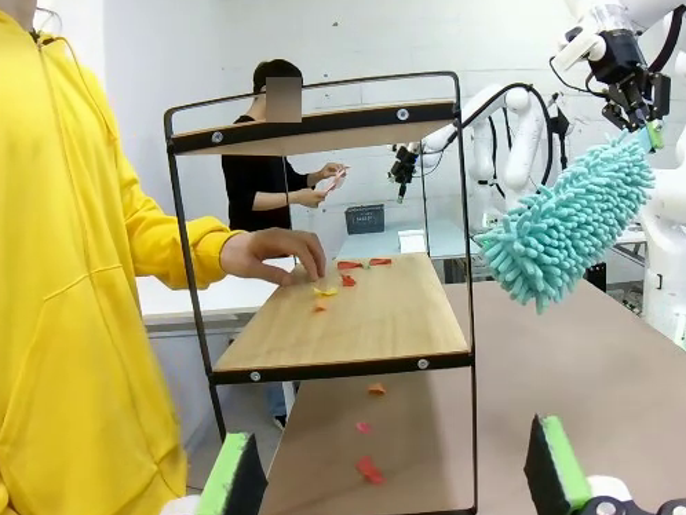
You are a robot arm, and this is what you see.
- How far away does the shelf at column 354, row 322 sit from the point where this was shot, in m?
- 0.45m.
- From the camera, how far is pixel column 612, row 44, in m?
- Estimated at 0.59m.
- How far does pixel column 324, row 72 lie from the point of view of this shot, in m?
- Looks like 3.57m.
- How far off is pixel column 291, row 0 from whoever took this picture, in m?
- It's 3.47m away.
- How far into the scene is pixel column 241, row 488, counting from the camera, in m?
- Estimated at 0.13m.
- Distance from pixel column 612, row 44 to the shelf at column 354, row 322, in m?
- That's roughly 0.53m.
- From where this photo was taken, how far away is pixel column 570, row 119, in m?
- About 3.52m from the camera.
